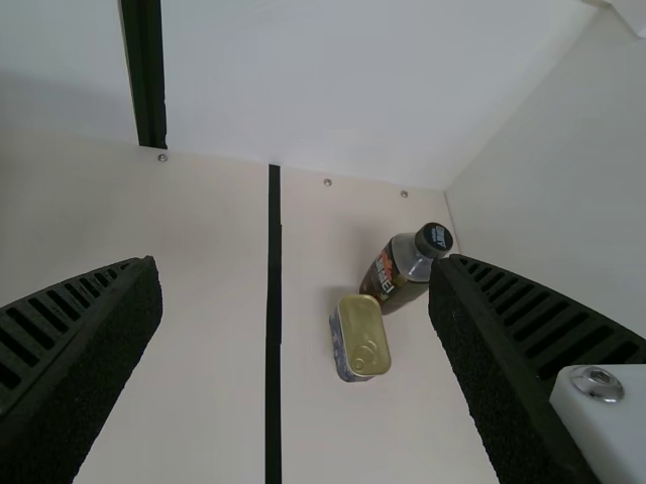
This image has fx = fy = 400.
Compute the depth of point x=384, y=262 in camera coordinates. Give it in centimeters. Reply in plain English.
Depth: 48.3 centimeters.
Depth check: which is nearer the camera, point x=71, y=146 or the tin at x=363, y=338? Reply in plain English.
The tin at x=363, y=338 is closer to the camera.
Tell me the distance between the camera and point x=491, y=382. Give it in centimeters. Reply in plain English.
Looks like 7.6 centimeters.
Does point x=567, y=20 sit beyond the 20 centimeters mark from the camera?
Yes.
